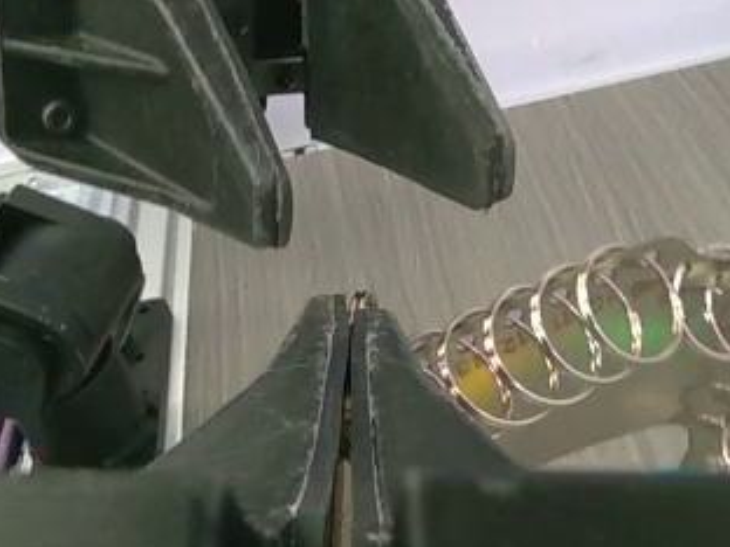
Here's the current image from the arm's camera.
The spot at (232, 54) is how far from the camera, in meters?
0.153 meters

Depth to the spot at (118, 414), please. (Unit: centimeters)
46.2 centimeters

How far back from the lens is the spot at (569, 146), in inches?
24.3 inches

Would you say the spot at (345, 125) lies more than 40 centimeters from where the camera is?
no

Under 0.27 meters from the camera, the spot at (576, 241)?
no

